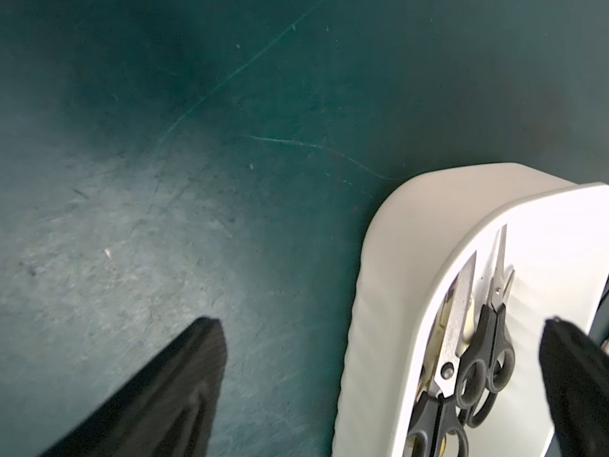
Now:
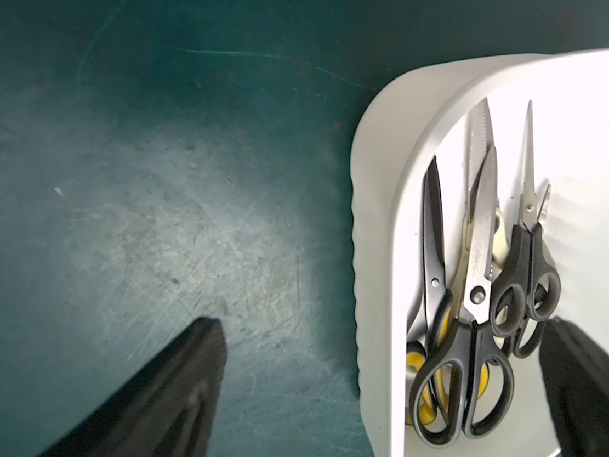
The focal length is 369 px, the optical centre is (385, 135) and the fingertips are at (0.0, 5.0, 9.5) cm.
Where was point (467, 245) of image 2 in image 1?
[442, 323]
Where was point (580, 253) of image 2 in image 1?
[532, 333]
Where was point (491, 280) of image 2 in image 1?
[460, 356]
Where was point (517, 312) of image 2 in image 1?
[478, 384]
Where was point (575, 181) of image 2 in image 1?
[537, 270]
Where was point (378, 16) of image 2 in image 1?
[405, 120]
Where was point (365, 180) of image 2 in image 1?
[373, 263]
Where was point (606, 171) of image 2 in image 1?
[563, 268]
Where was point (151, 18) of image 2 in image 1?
[228, 108]
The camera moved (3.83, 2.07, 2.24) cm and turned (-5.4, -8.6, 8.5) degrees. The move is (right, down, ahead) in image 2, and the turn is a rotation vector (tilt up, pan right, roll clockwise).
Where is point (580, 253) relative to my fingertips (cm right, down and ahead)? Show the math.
Same point in image 1: (532, 333)
Lens distortion: small
Without the rotation = (532, 333) rotated by (5.4, 8.6, -8.5) degrees = (619, 276)
Disparity in x = 619 − 580 = 39 px
Pixels from centre = 619 − 385 = 234 px
Depth = (focal length × move right − pixels from centre × move ahead) / disparity = (369 × 3.83 − 234 × 2.24) / 39 = (1413.27 − 524.16) / 39 = 889.11 / 39 = 22.8 cm
Right of the camera ≈ 12.2 cm
Down from the camera ≈ 6.8 cm
From the fingertips = (right, down, depth) − fingertips = (12.2, 6.8, 22.8) − (0.0, 5.0, 9.5) = (12.2, 1.8, 13.3) cm
Would the fingertips close on that exact spot? no
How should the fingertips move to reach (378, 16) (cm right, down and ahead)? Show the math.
Same point in image 1: (405, 120)
Lens distortion: small
Without the rotation = (405, 120) rotated by (5.4, 8.6, -8.5) degrees = (457, 77)
Disparity in x = 457 − 378 = 79 px
Pixels from centre = 457 − 385 = 72 px
Depth = (focal length × move right − pixels from centre × move ahead) / disparity = (369 × 3.83 − 72 × 2.24) / 79 = (1413.27 − 161.28) / 79 = 1251.99 / 79 = 15.8 cm
Right of the camera ≈ -0.3 cm
Down from the camera ≈ -4.8 cm
From the fingertips = (right, down, depth) − fingertips = (-0.3, -4.8, 15.8) − (0.0, 5.0, 9.5) = (-0.3, -9.8, 6.3) cm
Would the fingertips close on that exact spot? no
